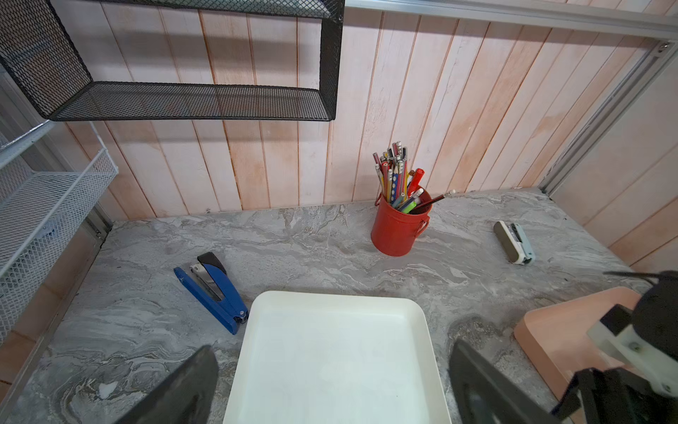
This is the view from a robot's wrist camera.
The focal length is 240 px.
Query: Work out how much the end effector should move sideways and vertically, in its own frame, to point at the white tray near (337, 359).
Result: Move the gripper 0.3in to the right and 9.6in down.
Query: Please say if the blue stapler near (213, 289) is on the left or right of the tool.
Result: Going by the photo, left.
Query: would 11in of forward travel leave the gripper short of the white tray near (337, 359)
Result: No
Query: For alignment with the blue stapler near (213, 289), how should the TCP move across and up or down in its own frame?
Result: It's 7.7in to the left and 7.3in down.
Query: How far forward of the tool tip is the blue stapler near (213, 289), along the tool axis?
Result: Close to 9.2in.
